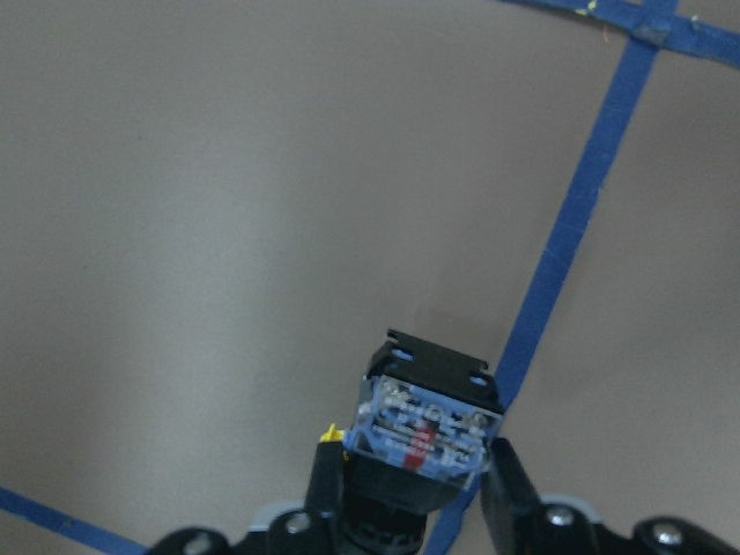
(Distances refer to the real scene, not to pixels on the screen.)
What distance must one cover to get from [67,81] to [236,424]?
0.139 meters

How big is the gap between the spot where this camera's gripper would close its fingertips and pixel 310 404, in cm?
5.1

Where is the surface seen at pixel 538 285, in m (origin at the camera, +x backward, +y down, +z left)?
(-0.180, 0.002, -0.055)

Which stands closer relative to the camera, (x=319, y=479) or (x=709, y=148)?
(x=319, y=479)

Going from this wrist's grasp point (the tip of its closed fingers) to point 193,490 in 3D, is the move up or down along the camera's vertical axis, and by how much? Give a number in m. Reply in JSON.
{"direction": "down", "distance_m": 0.025}

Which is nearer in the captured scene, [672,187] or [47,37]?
[672,187]

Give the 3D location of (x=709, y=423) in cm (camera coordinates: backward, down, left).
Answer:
(-17.8, 4.9, -11.2)

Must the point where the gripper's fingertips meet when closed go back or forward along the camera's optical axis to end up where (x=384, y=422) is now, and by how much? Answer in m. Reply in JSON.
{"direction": "back", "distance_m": 0.022}

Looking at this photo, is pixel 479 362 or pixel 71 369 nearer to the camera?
pixel 479 362

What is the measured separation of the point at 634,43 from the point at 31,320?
23.4 cm

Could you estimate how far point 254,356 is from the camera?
0.647 feet

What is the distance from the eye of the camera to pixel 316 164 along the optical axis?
18.4cm

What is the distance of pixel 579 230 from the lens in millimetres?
175

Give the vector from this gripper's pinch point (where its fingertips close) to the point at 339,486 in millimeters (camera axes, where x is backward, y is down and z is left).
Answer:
(29, -7, 20)

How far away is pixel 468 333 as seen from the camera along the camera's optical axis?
0.607 feet

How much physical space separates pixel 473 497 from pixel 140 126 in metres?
0.178

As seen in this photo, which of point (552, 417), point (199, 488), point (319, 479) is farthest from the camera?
point (199, 488)

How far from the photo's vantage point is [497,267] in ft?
0.593

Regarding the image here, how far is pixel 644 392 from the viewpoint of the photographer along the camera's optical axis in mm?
180

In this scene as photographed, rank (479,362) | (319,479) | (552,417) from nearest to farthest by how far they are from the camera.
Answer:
1. (319,479)
2. (479,362)
3. (552,417)

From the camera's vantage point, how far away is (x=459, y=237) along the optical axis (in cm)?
18.1

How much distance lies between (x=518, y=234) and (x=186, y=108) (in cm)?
12.2

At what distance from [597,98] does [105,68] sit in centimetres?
16.7

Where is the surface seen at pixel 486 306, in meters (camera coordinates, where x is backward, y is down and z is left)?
(-0.183, 0.010, -0.039)

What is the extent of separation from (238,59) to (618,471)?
0.629ft

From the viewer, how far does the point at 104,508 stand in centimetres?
21.5

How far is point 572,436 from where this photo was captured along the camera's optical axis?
185 millimetres
